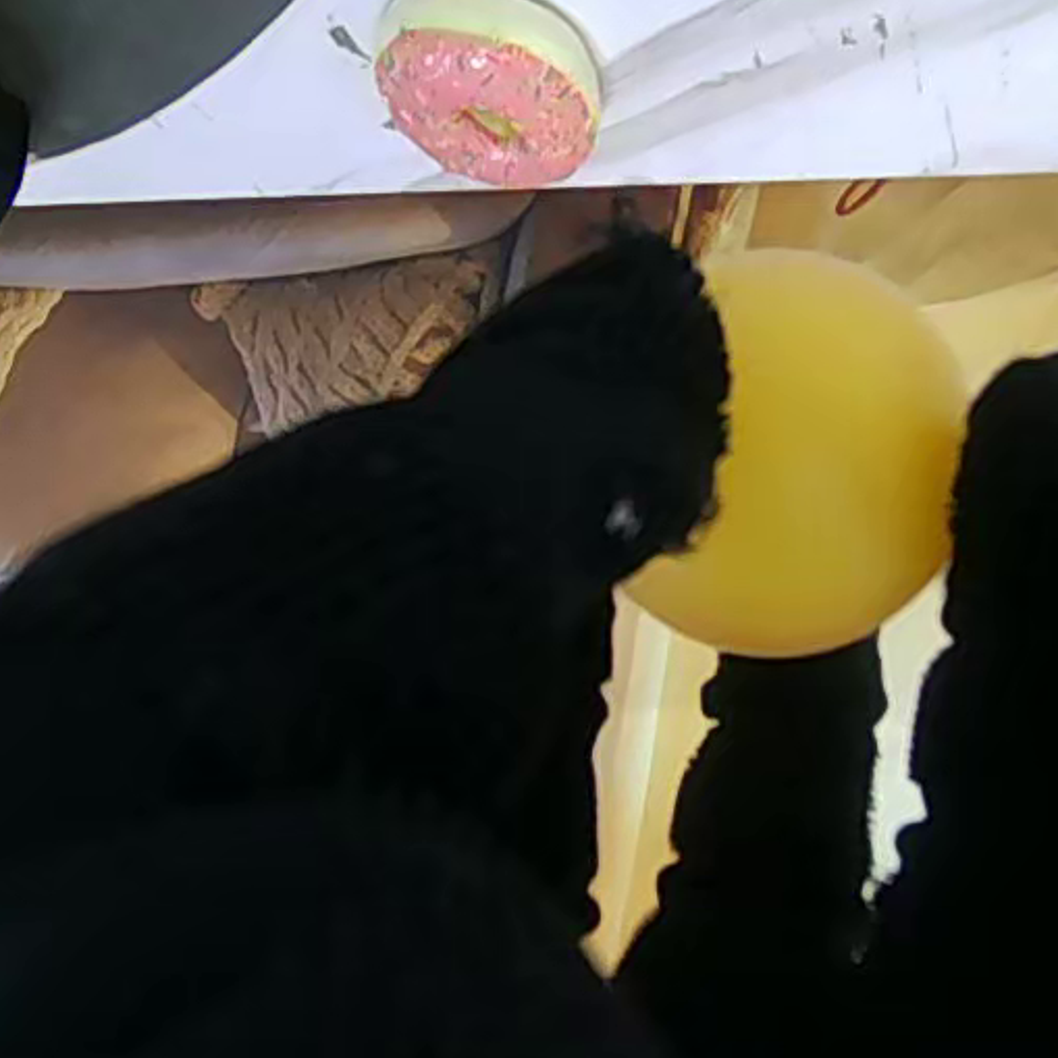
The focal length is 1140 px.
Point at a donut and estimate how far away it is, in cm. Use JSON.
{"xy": [489, 82], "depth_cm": 39.7}
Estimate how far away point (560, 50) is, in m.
0.398
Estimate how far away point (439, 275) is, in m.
0.664
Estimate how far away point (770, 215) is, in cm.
59.5
